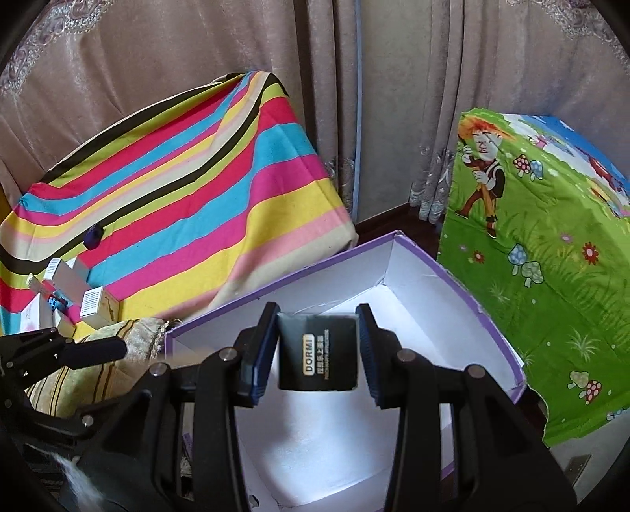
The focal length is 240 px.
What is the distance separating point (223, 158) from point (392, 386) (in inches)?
17.27

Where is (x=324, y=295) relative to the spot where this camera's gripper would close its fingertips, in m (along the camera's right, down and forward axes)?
(0.007, 0.027, 0.180)

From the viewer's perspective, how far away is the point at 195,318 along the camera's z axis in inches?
8.65

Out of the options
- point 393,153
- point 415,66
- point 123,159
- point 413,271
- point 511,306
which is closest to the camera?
point 413,271

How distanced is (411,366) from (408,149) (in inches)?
37.25

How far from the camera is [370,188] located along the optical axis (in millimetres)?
911

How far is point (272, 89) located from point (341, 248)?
0.294 metres

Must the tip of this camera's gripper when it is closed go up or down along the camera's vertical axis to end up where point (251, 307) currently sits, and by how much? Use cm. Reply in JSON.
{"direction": "down", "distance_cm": 3.0}

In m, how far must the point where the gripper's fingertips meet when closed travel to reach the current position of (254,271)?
0.143

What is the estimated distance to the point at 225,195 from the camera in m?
0.337

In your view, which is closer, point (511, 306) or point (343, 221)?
point (343, 221)

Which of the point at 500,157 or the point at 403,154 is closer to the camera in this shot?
the point at 500,157

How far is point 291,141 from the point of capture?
31.1 centimetres

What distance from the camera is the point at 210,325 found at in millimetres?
236

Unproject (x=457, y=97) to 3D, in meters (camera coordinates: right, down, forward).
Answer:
(0.474, -0.506, 0.607)

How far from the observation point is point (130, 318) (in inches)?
8.81

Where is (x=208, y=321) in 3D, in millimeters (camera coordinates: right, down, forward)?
(-115, 79, 231)

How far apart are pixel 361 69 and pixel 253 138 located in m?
0.432

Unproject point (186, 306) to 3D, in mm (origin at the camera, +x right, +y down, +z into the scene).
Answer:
(-149, 68, 241)

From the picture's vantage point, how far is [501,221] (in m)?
0.378

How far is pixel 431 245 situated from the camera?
100.1 cm

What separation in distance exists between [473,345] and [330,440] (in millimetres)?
197

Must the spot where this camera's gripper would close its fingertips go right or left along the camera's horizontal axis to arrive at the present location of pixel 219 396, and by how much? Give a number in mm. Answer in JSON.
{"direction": "left", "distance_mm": 29}

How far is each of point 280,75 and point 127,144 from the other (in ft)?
1.601

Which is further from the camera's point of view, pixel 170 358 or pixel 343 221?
pixel 343 221

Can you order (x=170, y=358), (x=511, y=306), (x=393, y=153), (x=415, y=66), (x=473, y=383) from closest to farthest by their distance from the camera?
(x=473, y=383), (x=170, y=358), (x=511, y=306), (x=415, y=66), (x=393, y=153)

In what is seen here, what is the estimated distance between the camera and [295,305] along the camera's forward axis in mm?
292
